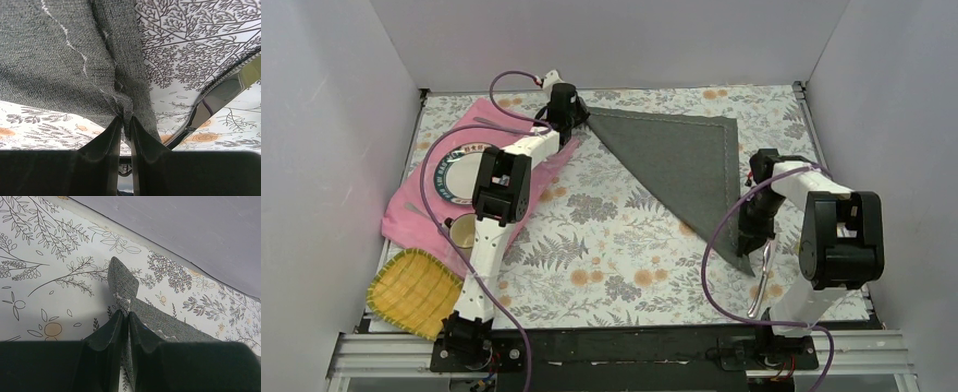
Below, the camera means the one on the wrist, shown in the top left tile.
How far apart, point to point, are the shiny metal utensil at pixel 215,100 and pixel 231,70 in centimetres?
3.1 centimetres.
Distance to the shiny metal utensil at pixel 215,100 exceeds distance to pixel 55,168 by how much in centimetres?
10.1 centimetres.
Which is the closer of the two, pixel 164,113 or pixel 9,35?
Pixel 9,35.
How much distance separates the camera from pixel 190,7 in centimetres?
8.0 centimetres.
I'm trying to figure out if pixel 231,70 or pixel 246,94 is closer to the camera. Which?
Pixel 231,70.
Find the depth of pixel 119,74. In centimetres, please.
11.6 centimetres.
